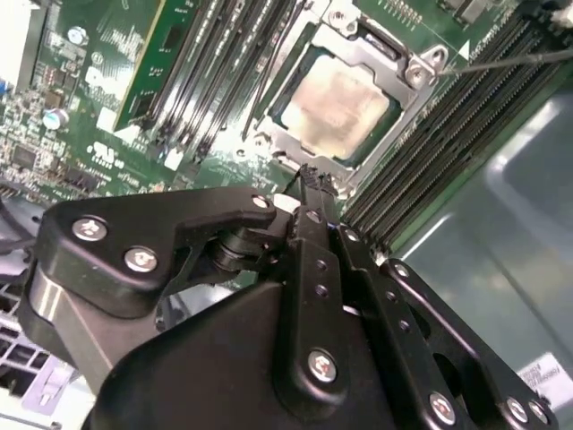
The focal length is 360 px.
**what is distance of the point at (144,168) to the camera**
It's 201 millimetres away.

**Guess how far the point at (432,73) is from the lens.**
About 169 millimetres.

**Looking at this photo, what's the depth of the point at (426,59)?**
Estimated at 168 millimetres.

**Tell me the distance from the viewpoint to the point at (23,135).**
That's 190 millimetres.

